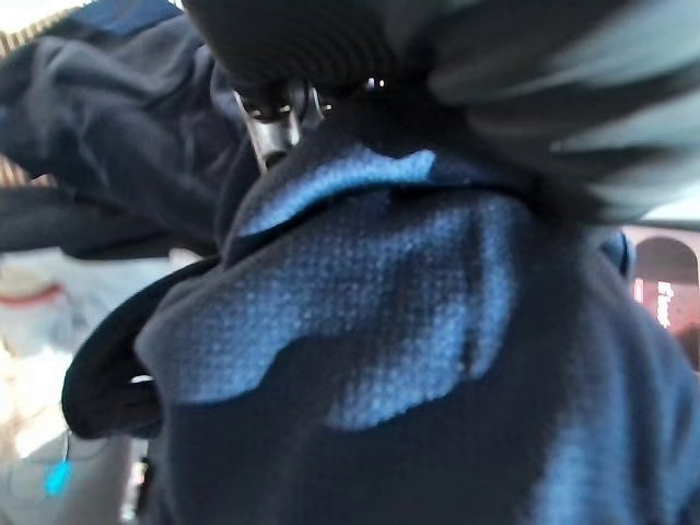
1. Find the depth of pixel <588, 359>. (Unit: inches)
2.9 inches
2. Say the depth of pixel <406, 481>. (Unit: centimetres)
6.8 centimetres
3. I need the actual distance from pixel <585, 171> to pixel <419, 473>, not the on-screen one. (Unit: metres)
0.072 metres
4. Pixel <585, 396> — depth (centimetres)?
7.1 centimetres
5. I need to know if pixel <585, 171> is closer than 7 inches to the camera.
Yes
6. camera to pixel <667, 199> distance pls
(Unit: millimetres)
73 millimetres
